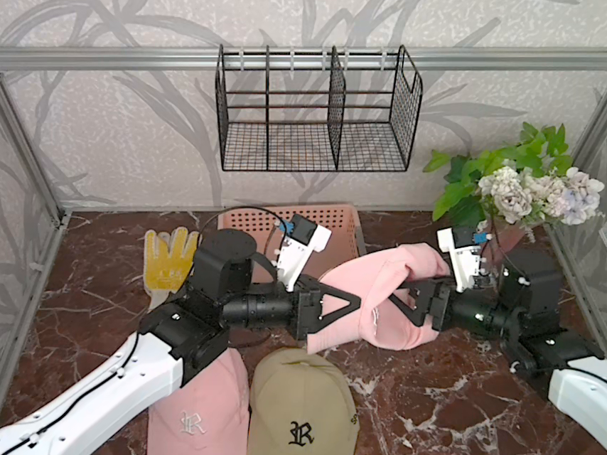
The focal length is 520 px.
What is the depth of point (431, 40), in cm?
96.4
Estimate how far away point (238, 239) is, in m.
0.594
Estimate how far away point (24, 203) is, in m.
1.149
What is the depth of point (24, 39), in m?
0.949
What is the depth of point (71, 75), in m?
1.002
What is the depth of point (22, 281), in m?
1.143
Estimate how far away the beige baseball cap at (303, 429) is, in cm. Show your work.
Physical size ≈ 18.7 cm
Edges: (247, 429), (359, 429)
Size in the image = 359 − 247 = 112 px
Depth = focal length × physical size / size in the image = 520 × 18.7 / 112 = 86.8 cm
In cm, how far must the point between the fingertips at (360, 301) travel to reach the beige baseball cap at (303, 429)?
26.8
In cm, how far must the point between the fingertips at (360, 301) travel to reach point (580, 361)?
25.9
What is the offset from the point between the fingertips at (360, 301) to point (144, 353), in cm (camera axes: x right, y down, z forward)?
-24.3, 4.0, -15.2
